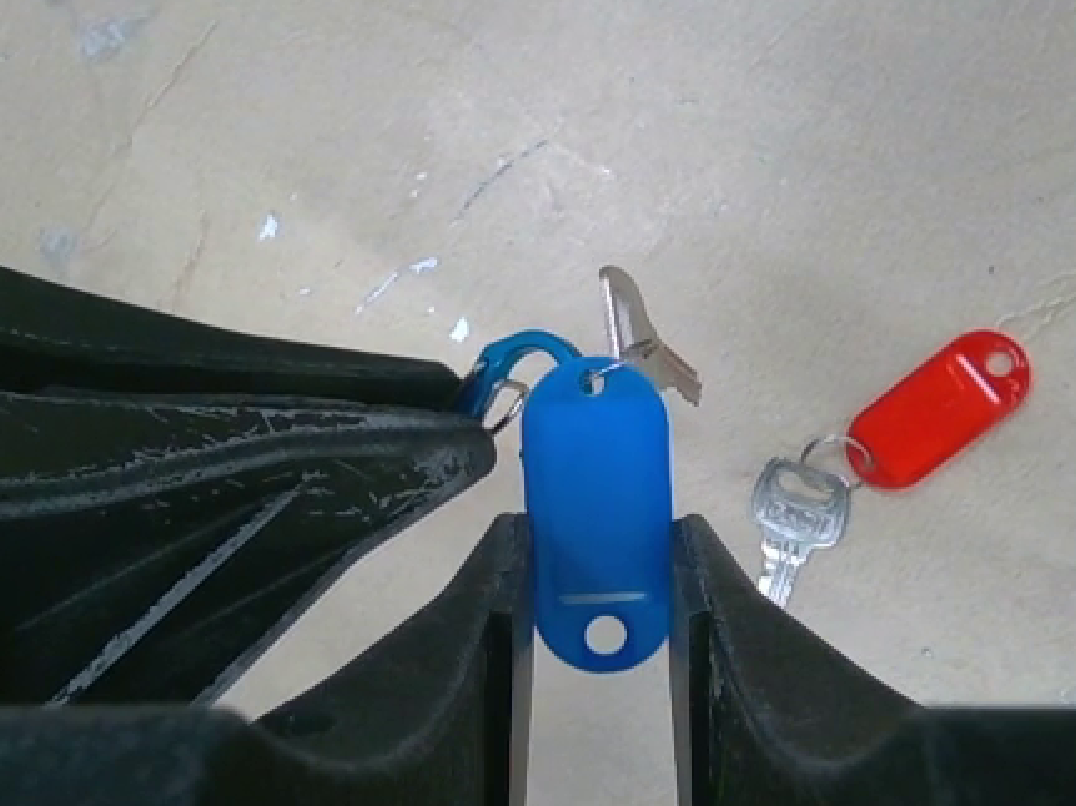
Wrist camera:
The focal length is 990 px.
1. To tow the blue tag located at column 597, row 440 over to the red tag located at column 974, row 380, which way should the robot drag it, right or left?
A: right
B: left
A
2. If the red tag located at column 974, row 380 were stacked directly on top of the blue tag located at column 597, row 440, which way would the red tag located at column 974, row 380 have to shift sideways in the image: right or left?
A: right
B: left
B
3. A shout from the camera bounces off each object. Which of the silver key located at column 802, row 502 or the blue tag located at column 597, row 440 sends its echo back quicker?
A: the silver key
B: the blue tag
B
